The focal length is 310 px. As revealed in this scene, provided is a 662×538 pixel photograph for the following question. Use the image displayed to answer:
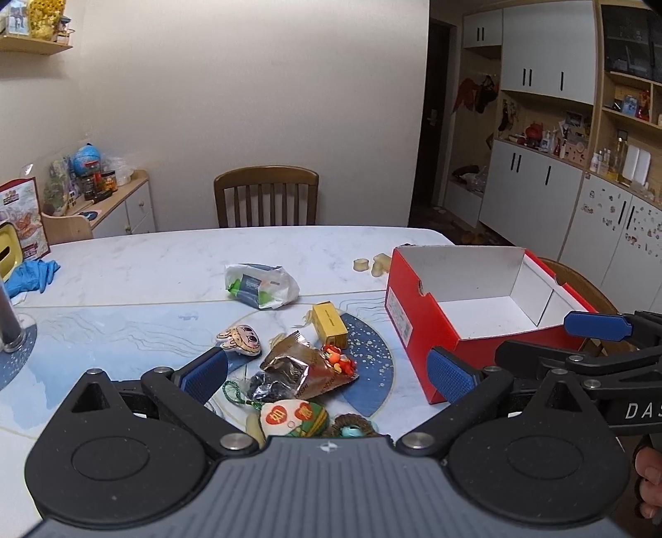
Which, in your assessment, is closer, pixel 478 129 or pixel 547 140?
pixel 547 140

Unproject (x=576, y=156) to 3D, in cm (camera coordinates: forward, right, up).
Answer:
(158.7, 182.5, 87.4)

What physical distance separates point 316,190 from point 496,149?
6.404 feet

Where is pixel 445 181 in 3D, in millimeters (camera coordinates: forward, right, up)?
(3123, 1291, 1028)

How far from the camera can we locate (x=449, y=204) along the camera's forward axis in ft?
10.284

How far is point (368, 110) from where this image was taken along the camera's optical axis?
4.190 feet

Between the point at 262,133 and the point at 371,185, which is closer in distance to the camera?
the point at 262,133

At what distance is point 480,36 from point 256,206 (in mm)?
2740

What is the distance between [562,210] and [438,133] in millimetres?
1747

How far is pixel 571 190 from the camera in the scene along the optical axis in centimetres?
157.3

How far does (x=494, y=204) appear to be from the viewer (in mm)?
2427

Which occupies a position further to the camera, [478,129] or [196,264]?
[478,129]

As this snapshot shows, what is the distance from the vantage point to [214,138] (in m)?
1.197

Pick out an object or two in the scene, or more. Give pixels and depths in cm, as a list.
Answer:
- table [166, 257]: 62.2 cm

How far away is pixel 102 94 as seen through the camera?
925mm

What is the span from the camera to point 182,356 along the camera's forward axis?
387 mm

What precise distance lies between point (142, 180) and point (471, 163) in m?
3.029

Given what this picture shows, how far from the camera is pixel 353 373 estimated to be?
14.56 inches
